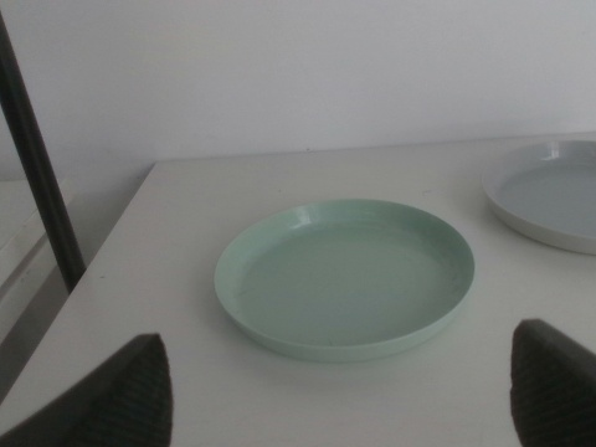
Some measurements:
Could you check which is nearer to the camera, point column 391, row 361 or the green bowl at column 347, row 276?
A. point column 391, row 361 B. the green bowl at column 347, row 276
A

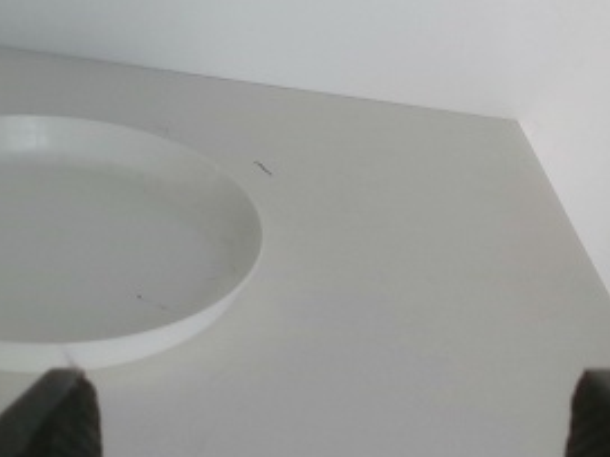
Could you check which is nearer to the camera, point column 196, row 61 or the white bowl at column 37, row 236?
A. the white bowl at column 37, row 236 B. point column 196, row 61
A

